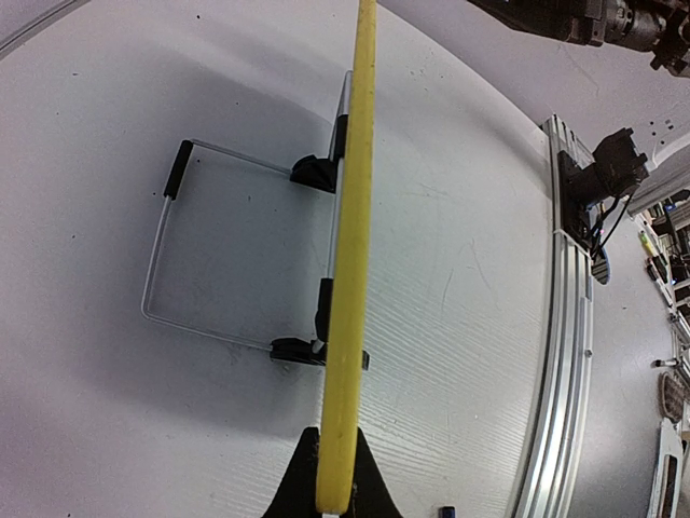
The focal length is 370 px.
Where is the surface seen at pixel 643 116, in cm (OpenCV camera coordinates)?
(63.6, -28.1, 53.7)

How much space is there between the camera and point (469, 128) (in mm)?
489

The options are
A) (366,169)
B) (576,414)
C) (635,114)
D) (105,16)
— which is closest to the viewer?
(366,169)

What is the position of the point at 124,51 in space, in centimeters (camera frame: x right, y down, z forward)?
(-22.5, -21.4, 30.6)

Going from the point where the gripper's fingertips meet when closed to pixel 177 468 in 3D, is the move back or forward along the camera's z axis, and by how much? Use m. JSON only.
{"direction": "forward", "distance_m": 0.109}

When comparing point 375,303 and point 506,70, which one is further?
point 506,70

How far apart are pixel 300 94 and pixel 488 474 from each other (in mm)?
440

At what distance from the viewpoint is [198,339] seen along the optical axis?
0.799 ft

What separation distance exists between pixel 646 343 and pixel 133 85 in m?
0.891

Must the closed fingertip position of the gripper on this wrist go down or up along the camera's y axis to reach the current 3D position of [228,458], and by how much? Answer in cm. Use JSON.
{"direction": "down", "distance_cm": 9.0}

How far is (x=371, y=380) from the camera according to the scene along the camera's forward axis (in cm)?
28.4

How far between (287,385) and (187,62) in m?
0.332

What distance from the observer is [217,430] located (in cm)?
22.4

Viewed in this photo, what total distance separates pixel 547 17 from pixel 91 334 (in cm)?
38.3

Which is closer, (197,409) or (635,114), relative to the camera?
(197,409)

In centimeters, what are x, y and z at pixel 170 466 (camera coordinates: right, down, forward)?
(-11.1, 14.4, 20.1)

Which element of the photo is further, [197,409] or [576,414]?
[576,414]

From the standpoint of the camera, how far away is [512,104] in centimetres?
59.9

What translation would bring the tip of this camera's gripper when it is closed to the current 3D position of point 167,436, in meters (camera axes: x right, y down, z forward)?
(-0.114, 0.072, 0.115)

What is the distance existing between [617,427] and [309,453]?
22.60 inches

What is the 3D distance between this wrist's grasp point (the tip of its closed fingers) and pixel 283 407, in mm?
171

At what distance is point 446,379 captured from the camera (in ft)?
1.029

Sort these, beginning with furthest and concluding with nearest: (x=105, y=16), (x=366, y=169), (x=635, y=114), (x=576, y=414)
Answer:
(x=635, y=114), (x=576, y=414), (x=105, y=16), (x=366, y=169)

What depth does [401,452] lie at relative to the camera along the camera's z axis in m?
0.269

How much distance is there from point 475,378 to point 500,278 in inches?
4.93

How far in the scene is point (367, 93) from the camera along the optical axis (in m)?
0.085

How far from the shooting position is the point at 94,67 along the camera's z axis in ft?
0.936
